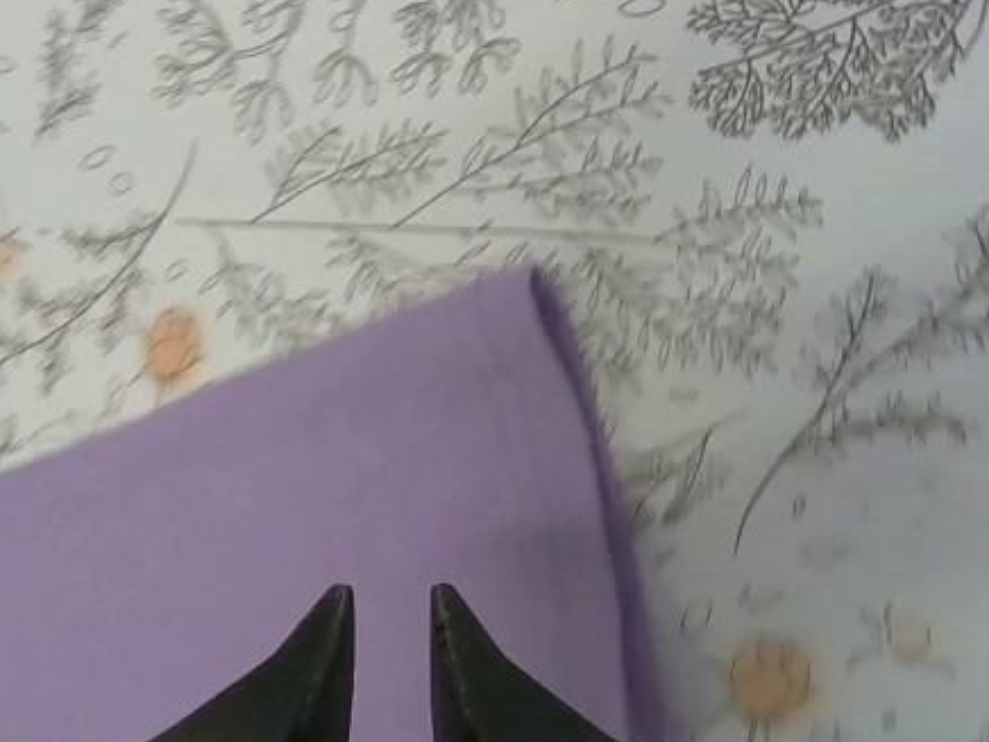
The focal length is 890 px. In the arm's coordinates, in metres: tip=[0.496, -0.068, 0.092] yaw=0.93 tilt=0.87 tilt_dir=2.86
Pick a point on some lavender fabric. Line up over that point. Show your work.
Lavender fabric: pixel (62, 606)
Where the gripper would land: (506, 550)
Gap right in the picture ≈ -0.135 m
Gap up in the picture ≈ -0.025 m
Picture right, in the arm's axes = (cos(yaw), sin(yaw)) = (cos(0.93), sin(0.93)) = (0.598, 0.802)
Picture up, in the arm's axes = (-sin(yaw), cos(yaw)) = (-0.802, 0.598)
Move = gap right × picture right + gap up × picture up = -0.135 × (0.598, 0.802) + (-0.025) × (-0.802, 0.598) = (-0.061, -0.123) m
New position = tip + move = (0.496, -0.068) + (-0.061, -0.123) = (0.435, -0.191) m
Distance to move = √((-0.061)² + (-0.123)²) = 0.137 m
Lined up before moving (within 0.02 m)? 0.137 ≥ 0.02, so no
